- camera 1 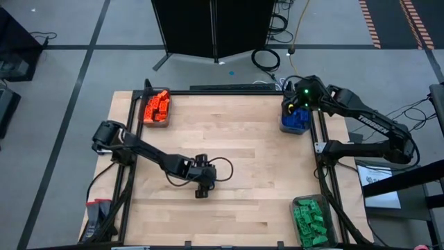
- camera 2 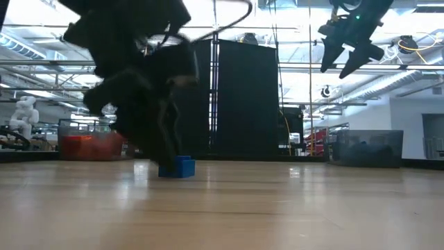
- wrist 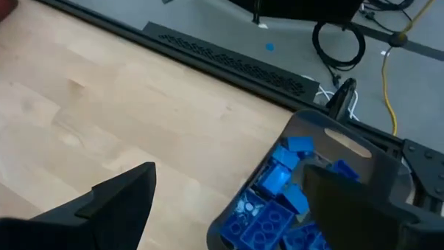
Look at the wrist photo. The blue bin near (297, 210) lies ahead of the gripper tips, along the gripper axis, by 5 in.
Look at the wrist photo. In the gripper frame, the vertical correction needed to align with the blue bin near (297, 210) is 5 in down.
